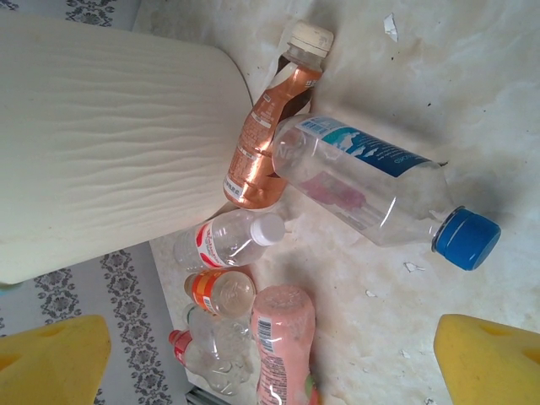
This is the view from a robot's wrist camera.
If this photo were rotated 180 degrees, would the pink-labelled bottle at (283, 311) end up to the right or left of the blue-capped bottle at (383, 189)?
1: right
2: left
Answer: 1
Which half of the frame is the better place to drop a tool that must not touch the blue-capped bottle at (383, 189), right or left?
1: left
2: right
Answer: 1
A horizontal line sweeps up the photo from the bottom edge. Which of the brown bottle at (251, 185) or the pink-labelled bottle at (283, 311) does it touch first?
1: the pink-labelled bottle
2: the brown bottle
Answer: 1
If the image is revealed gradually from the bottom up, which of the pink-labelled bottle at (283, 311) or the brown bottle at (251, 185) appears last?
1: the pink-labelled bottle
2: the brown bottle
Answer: 2
